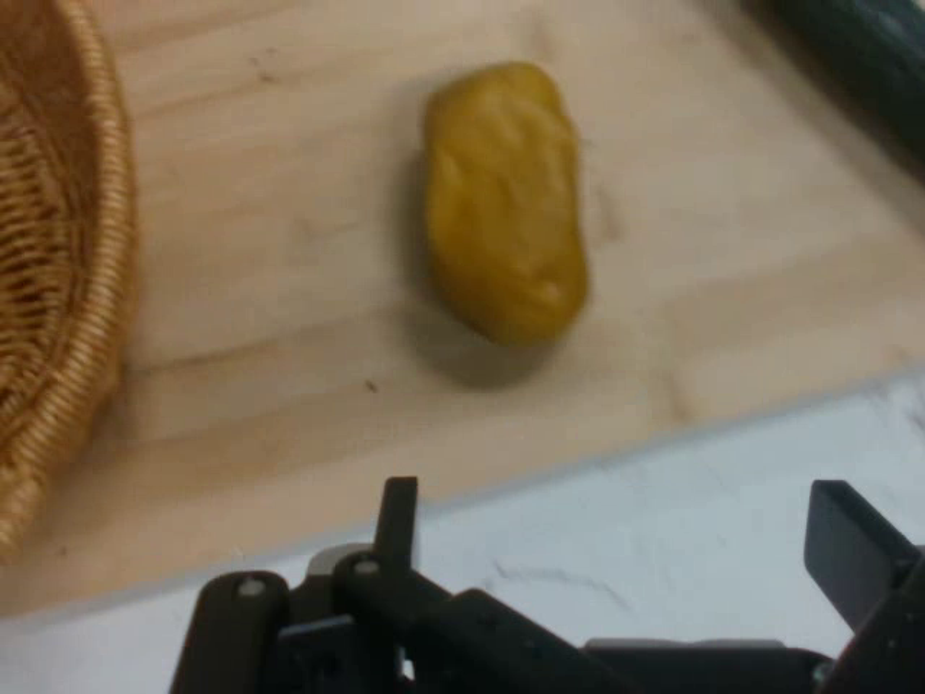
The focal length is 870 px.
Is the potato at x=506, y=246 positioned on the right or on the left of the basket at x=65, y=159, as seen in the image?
right
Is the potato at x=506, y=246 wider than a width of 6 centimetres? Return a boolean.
false
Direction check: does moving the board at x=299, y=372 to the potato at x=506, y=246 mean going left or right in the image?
right
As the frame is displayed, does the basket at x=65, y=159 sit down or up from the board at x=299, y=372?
up
